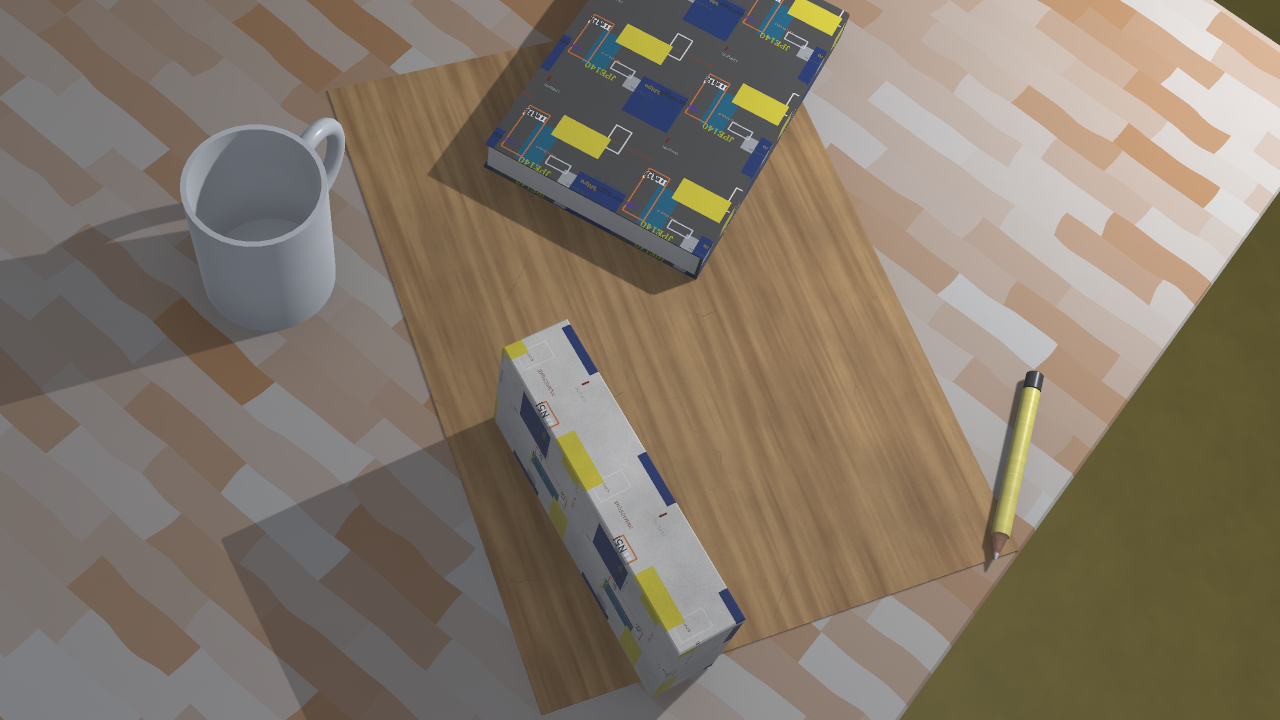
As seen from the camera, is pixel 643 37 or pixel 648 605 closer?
pixel 648 605

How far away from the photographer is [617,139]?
0.878 metres

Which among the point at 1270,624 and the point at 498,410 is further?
the point at 1270,624

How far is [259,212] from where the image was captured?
0.840 metres

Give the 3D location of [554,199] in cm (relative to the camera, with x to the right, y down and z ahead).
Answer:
(-5.1, -9.5, 88.1)

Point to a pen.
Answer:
(1016, 460)

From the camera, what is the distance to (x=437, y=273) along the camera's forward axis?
2.794 ft

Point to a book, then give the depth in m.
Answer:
(664,114), 0.891 m

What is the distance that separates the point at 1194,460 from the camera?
180.1 cm

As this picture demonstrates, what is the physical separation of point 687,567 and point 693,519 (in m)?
0.108

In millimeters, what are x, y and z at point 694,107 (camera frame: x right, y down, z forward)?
(33, -153, 896)

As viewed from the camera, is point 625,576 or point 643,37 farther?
point 643,37

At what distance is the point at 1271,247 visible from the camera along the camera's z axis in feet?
6.414

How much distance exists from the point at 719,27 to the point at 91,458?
450 millimetres

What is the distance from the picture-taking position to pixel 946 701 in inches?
64.07

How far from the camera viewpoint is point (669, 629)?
2.253ft

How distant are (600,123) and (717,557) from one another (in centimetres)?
26.8

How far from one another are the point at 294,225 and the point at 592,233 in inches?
6.77

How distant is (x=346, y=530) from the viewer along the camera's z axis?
2.558 ft
